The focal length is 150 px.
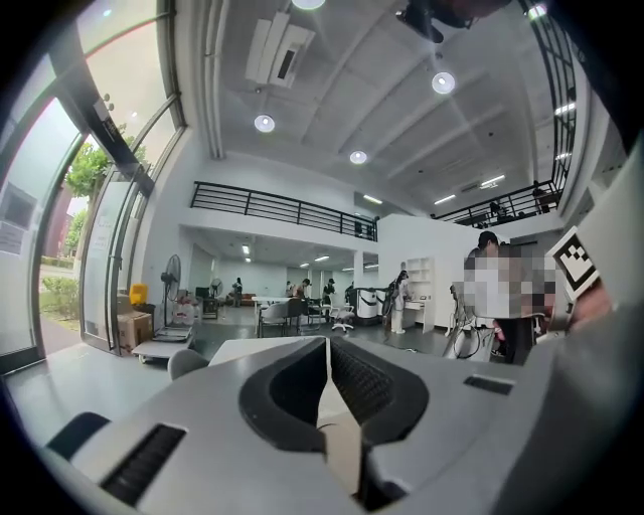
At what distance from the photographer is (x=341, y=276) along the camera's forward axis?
20.233 ft

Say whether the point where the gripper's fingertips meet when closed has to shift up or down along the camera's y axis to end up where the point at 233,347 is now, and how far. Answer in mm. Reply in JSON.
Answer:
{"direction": "down", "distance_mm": 403}

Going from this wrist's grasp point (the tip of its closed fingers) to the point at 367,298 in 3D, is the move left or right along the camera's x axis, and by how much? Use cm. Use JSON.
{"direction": "right", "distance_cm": 114.6}

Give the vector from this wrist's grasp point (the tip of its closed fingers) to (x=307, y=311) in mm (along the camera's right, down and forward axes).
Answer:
(-380, 1088, 3151)

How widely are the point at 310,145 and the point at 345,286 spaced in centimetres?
552.5

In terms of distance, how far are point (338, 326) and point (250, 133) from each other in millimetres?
6146

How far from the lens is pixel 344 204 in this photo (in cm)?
501.6

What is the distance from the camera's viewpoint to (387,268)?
14.719ft

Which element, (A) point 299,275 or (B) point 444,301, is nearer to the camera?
(B) point 444,301

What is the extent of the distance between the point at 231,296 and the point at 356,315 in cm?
481.2

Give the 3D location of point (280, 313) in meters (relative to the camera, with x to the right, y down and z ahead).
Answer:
(-0.735, 0.893, 2.407)

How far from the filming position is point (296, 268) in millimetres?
6366

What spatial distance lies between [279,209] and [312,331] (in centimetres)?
329.3

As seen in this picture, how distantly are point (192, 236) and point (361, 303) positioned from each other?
5295mm

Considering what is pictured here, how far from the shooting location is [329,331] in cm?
325.0

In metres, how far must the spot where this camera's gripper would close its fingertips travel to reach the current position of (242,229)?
4.00

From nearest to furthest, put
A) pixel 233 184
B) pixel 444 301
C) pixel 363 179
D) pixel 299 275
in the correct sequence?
pixel 444 301, pixel 233 184, pixel 363 179, pixel 299 275

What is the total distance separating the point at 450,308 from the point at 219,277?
748.9cm

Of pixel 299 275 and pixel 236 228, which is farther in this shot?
pixel 299 275

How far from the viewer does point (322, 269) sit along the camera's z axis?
6106 mm

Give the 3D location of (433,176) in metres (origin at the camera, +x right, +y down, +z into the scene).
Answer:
(4.539, -3.497, 5.023)

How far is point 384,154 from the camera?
461.4 centimetres

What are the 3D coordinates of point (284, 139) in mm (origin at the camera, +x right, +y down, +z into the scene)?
(-1312, -3996, 4120)

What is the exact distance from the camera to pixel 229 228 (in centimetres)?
332.0

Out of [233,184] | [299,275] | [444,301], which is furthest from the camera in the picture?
[299,275]

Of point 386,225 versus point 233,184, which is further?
point 386,225

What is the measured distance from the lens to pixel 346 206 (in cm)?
503.9
